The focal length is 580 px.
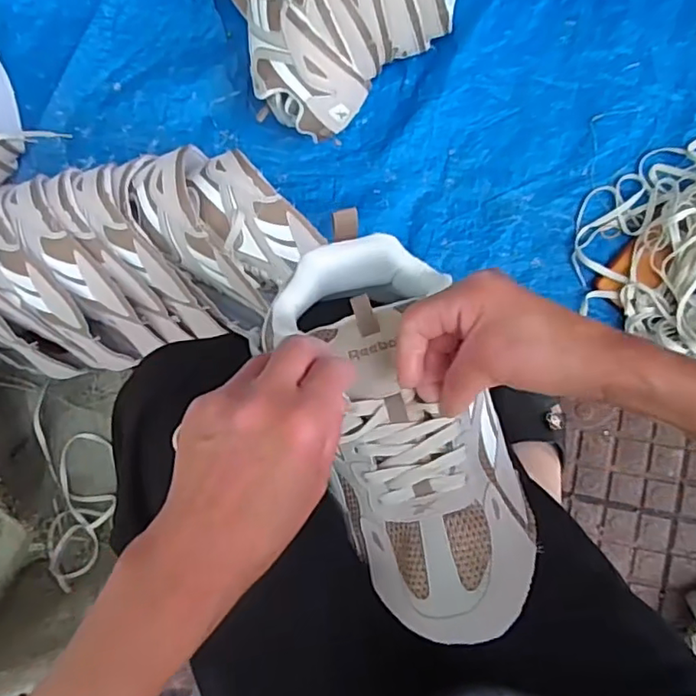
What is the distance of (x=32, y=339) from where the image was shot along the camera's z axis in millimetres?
662

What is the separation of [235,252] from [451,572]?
0.412 meters

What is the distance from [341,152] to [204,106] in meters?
0.193

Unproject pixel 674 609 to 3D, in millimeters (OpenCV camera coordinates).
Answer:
(384, 307, 683)

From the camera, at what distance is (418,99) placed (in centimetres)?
74.2

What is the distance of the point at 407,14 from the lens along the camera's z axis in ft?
2.124

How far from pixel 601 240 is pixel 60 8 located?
777 mm

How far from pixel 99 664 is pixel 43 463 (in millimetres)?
577

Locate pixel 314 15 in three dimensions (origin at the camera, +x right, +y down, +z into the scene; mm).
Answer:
(-35, -348, 610)

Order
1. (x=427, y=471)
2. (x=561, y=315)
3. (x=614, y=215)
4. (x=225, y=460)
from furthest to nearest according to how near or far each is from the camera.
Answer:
1. (x=614, y=215)
2. (x=427, y=471)
3. (x=561, y=315)
4. (x=225, y=460)

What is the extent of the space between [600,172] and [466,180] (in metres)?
0.162

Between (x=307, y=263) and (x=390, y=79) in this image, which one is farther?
(x=390, y=79)

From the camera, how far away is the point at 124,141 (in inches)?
30.32

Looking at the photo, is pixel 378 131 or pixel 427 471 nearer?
pixel 427 471

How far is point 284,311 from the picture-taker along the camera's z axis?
36.8cm

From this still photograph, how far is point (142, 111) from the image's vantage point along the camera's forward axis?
0.773 meters

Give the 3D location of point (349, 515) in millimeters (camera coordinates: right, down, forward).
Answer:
(1, 104, 362)

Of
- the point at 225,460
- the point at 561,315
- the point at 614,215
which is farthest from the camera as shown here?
the point at 614,215

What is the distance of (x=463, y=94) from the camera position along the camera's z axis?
2.422ft

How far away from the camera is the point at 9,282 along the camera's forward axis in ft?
2.028

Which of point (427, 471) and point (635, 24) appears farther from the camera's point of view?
point (635, 24)

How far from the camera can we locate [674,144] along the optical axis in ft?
2.329

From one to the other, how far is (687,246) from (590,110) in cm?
20.9
